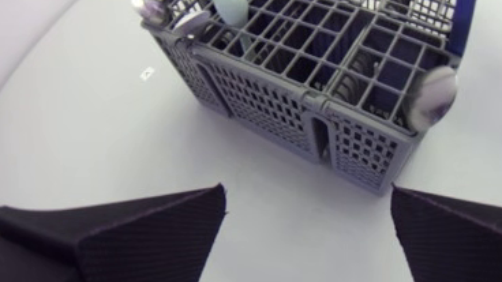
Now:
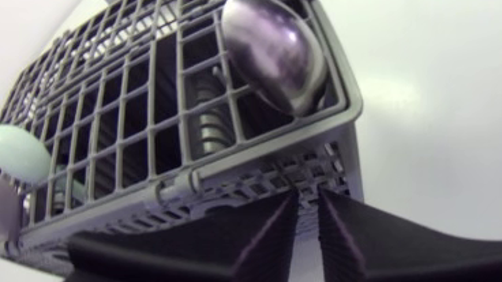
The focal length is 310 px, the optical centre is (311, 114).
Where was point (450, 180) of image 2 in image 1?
[490, 98]
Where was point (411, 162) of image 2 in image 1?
[471, 80]
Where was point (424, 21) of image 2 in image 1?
[500, 12]
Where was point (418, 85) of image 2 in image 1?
[485, 43]
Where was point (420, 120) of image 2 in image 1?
[482, 61]
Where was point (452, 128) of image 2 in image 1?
[498, 73]
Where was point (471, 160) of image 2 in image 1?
out of view
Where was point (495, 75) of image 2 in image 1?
out of view
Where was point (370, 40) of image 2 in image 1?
hidden
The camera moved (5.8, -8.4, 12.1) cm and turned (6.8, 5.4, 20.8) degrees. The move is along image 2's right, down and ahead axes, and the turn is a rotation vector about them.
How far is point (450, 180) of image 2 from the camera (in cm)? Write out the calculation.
Same point in image 1: (490, 98)
Lens distortion: too large to triangulate
Depth by eye ≈ 18.0 cm
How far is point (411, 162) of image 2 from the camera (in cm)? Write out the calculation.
Same point in image 1: (471, 80)
Lens distortion: too large to triangulate
Depth by eye ≈ 19.3 cm
